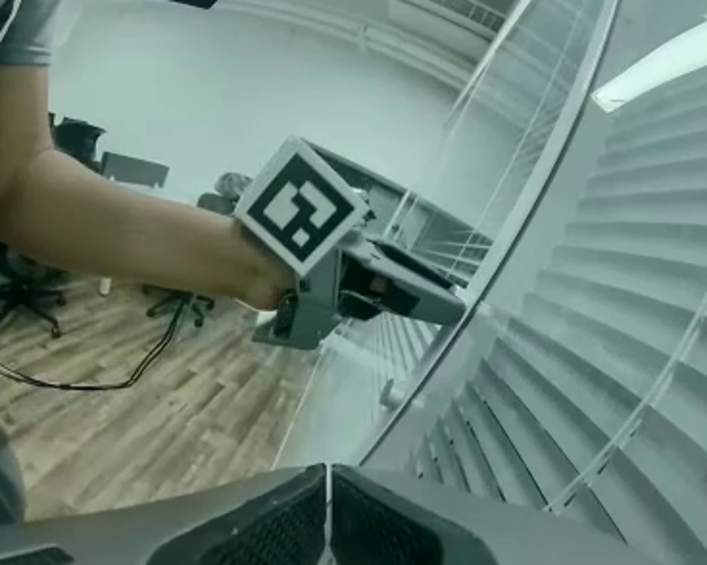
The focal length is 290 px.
Query: Find the depth of the surface at column 563, row 387. Use inches. Return JSON.
Result: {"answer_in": 6}
Query: Tell me the distance from the camera to the surface at column 341, row 100. Use inches. Return JSON.
Result: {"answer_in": 107}
Query: How far is the surface at column 583, row 396 to the surface at column 139, row 106? Use inches. Return JSON.
Result: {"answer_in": 167}
Query: Camera distance of the surface at column 120, row 487? Use inches. Return JSON.
Result: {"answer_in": 31}
Query: Checking: how far is the surface at column 139, row 106 from my camera right now? Use inches. Return JSON.
Result: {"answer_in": 107}
Query: Which one is more distant from the lens: the surface at column 583, row 396 or the surface at column 387, row 271? Return JSON.
Result: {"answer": "surface at column 387, row 271"}
Query: How far away does the surface at column 533, row 348 sit from the point where this was shot? Use inches. Return JSON.
Result: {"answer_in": 7}
Query: Straight-line distance, the surface at column 533, row 348 to the surface at column 341, row 100? Use inches. Return JSON.
Result: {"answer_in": 123}
